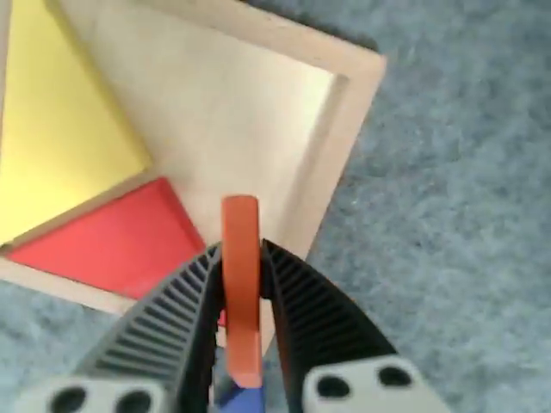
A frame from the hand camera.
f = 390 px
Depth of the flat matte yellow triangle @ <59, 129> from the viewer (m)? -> about 0.124 m
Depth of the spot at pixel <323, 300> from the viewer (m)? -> about 0.096 m
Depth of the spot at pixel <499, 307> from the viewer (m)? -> about 0.151 m
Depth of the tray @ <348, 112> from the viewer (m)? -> about 0.119 m
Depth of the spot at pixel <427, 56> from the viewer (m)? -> about 0.119 m
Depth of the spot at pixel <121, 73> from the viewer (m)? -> about 0.122 m
